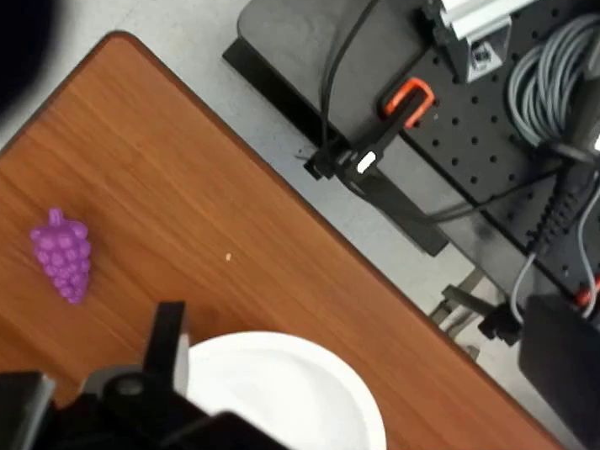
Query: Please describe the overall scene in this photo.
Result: A brown wood-grain table with a rounded corner holds a purple toy bunch of grapes and a round white dish, with part of a dark gripper at the lower left. Beyond the table's edge is a dark workstation with a perforated black surface, a coiled grey cable and an orange-and-black clamp. A pale grey floor is visible between the two.
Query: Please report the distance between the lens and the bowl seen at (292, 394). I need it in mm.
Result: Looks like 512 millimetres.
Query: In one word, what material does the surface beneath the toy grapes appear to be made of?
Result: Wood
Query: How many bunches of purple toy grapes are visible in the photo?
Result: Just one bunch.
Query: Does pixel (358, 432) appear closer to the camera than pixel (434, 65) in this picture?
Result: Yes.
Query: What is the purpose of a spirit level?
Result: A spirit level is used to check whether a surface is horizontal or vertical.
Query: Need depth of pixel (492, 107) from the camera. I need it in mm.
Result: Close to 581 millimetres.
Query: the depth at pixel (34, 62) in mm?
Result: Depth: 1162 millimetres.
